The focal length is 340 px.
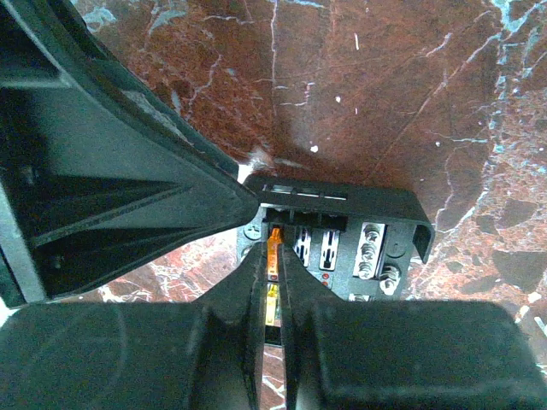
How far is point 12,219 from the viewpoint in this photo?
78mm

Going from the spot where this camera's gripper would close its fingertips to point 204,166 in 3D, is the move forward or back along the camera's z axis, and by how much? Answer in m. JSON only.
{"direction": "back", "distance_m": 0.036}

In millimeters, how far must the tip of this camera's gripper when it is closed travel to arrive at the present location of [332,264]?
34

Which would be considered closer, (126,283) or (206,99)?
(206,99)

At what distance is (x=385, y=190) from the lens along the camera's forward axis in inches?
6.18

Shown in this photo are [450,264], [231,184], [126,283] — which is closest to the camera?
[231,184]

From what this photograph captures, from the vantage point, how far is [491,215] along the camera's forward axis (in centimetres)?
15.8

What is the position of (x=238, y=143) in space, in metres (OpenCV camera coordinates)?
(-0.018, -0.031, 0.164)

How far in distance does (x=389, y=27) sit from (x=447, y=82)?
0.033m

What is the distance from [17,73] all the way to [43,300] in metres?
0.061

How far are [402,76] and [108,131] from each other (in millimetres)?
114

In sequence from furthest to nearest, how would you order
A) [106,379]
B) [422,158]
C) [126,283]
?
1. [126,283]
2. [422,158]
3. [106,379]

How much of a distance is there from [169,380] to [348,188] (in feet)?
0.452

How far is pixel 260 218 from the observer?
0.513 feet

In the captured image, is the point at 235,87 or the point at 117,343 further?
the point at 235,87

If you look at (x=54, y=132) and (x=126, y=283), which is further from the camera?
(x=126, y=283)

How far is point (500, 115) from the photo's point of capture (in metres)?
0.139

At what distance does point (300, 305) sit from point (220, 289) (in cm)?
2.4

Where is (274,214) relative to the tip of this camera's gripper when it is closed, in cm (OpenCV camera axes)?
(0.5, -1.5, 0.6)

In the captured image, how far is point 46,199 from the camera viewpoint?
92 mm

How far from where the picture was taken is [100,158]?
95 millimetres

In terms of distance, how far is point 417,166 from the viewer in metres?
0.154

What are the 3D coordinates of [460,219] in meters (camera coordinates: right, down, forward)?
(0.090, 0.005, 0.162)

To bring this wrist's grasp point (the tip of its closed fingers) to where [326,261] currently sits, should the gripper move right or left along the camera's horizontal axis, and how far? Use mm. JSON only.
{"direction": "right", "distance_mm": 29}

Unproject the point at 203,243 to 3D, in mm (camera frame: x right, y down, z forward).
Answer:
(-42, 21, 196)

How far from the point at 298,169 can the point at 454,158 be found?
0.071 meters

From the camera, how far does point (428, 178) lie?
0.511ft
